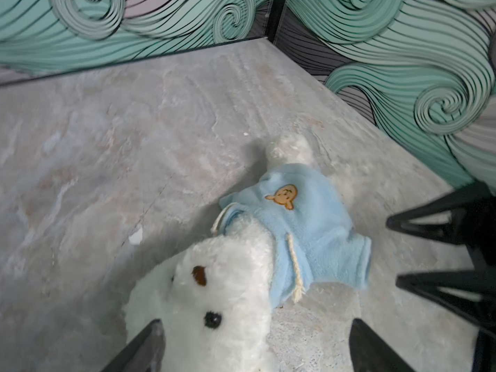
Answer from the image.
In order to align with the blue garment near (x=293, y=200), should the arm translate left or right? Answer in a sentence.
Measured against the claw, the blue garment near (x=293, y=200) lies right.

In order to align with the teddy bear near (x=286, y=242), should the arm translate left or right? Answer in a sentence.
Measured against the claw, the teddy bear near (x=286, y=242) lies right.

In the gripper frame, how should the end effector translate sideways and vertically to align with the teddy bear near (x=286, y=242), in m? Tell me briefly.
You'd move 0.03 m to the right and 0.05 m down.

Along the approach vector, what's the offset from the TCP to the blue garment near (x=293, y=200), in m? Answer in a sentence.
Along the tool axis, the blue garment near (x=293, y=200) sits beyond the tool tip by 0.16 m.

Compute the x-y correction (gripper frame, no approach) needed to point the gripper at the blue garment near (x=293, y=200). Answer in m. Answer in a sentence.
It's 0.04 m to the right and 0.03 m down in the gripper's frame.

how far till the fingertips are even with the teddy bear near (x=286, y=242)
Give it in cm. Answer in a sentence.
Only counting the approach direction, the teddy bear near (x=286, y=242) is forward of the fingertip plane by 12 cm.

